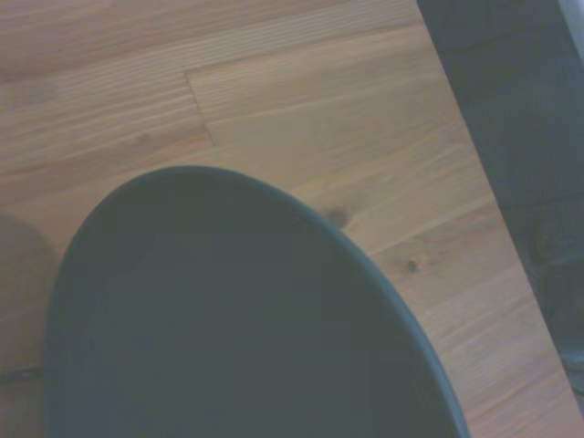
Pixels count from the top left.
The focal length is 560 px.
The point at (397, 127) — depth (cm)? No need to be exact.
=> Roughly 37 cm from the viewpoint.
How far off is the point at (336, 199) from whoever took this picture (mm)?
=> Roughly 340 mm from the viewpoint.
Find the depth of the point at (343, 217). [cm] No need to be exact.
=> About 34 cm.
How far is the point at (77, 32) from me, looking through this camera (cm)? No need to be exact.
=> 30 cm or so.
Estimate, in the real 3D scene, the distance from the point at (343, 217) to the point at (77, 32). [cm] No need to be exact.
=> I'd say 18 cm.
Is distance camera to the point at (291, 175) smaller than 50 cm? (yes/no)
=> yes
